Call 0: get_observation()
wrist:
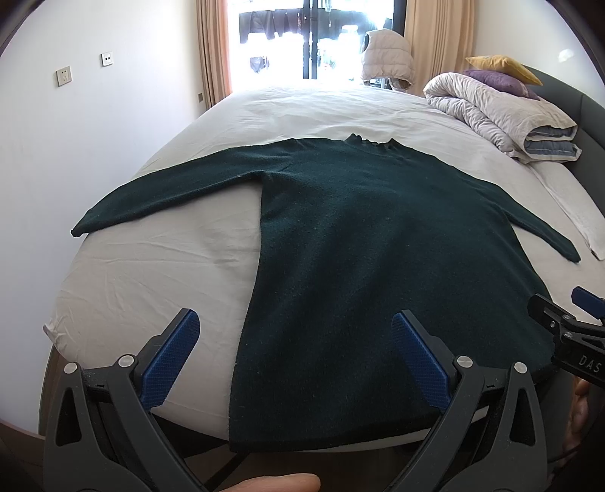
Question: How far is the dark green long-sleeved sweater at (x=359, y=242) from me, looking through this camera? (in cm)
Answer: 26.0

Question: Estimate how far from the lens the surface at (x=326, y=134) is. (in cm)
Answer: 51.4

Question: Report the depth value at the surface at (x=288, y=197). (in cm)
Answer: 30.7

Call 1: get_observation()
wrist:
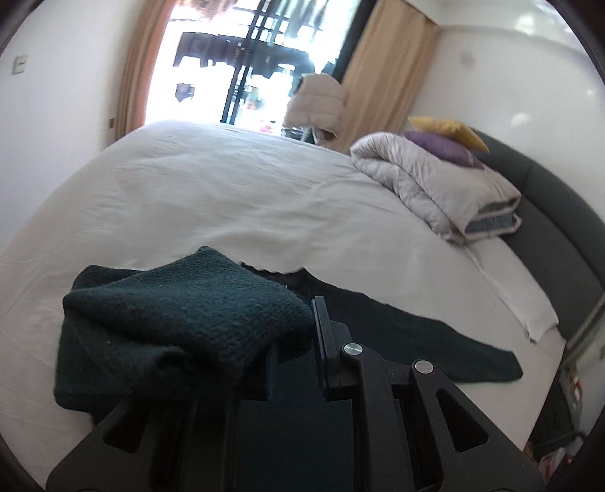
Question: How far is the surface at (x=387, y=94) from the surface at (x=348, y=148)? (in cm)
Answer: 71.4

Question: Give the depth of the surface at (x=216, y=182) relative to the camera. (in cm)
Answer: 60.0

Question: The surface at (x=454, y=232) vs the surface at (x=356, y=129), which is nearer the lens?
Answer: surface at (x=454, y=232)

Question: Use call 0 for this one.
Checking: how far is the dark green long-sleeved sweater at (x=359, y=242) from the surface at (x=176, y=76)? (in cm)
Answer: 201.9

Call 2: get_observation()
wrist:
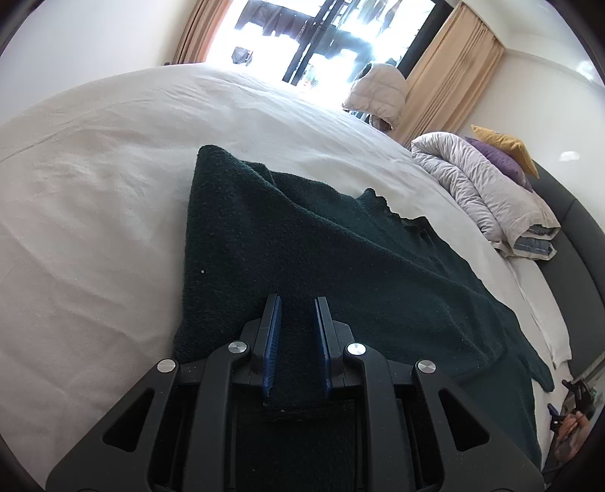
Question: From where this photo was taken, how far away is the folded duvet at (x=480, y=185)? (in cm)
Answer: 79.2

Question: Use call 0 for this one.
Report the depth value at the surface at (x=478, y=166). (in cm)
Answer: 50.0

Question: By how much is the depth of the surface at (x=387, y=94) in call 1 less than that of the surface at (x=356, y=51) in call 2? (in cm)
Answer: 27.4

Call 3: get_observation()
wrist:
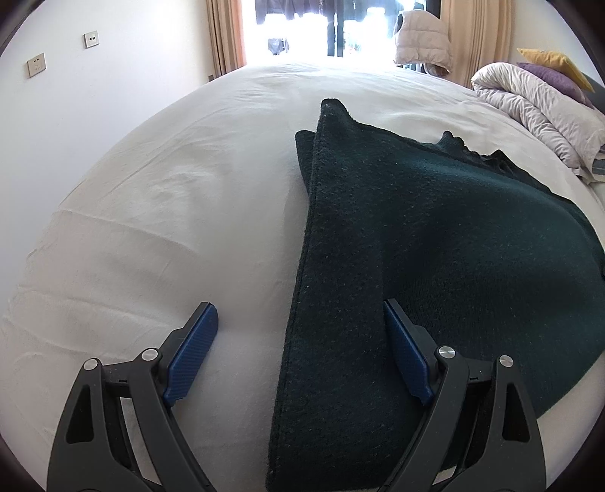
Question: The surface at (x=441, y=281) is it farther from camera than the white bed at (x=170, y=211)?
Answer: no

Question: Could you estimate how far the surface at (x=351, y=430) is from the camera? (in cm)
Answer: 6.5

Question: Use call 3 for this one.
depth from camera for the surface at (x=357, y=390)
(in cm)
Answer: 7.7

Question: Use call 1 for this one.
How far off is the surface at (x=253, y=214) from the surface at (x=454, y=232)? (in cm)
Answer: 73.2

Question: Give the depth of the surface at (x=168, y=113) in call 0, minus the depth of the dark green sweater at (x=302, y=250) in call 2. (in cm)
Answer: 125.1

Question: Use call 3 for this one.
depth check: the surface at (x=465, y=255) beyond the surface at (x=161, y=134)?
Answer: no

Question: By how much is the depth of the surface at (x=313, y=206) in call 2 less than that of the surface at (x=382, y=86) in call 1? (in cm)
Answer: 157.5

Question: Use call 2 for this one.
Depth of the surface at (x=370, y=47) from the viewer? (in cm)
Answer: 195.3

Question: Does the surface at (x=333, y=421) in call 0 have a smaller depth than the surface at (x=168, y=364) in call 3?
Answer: no

